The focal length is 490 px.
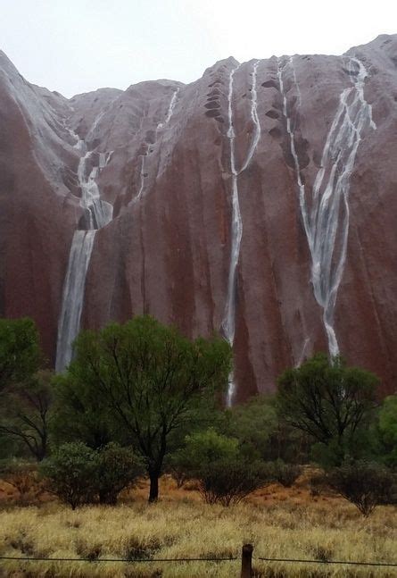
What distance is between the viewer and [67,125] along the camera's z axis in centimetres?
7594

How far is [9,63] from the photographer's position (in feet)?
220

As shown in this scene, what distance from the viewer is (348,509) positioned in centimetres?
1672

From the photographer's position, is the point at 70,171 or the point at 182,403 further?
the point at 70,171

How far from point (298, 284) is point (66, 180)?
31.8m

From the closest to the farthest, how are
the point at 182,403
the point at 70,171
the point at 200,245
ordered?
1. the point at 182,403
2. the point at 200,245
3. the point at 70,171

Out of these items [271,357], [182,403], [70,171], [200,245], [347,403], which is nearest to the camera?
[182,403]

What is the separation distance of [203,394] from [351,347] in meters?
21.5

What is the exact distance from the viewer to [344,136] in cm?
4794

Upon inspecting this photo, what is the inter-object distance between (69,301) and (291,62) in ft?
140

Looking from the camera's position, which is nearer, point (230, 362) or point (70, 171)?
point (230, 362)

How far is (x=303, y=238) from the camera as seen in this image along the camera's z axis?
4203 centimetres

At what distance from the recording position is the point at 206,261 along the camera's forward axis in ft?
145

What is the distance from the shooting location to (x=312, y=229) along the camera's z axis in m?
42.5

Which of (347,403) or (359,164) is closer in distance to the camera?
(347,403)

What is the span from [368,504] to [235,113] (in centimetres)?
4839

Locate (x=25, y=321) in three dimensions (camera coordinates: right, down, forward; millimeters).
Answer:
(-7758, 1440, 21797)

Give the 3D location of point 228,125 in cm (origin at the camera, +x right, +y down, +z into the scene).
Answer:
(337, -1815, 5406)

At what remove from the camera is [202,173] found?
162 ft

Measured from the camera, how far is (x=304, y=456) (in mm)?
30094

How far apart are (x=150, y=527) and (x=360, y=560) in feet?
14.3

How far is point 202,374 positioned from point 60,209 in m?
38.7

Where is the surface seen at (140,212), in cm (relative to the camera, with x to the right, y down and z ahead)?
(-581, -769, 4872)
